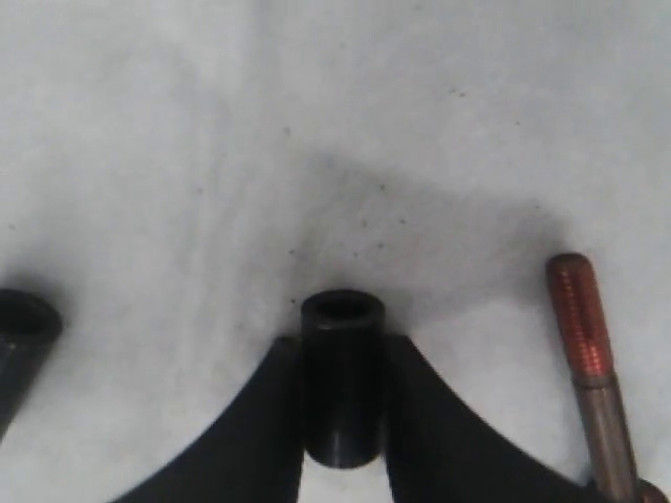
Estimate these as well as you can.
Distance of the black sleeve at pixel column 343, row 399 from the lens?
~104mm
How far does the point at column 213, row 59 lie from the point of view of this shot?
~105mm
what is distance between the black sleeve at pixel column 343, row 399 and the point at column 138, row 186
~62mm
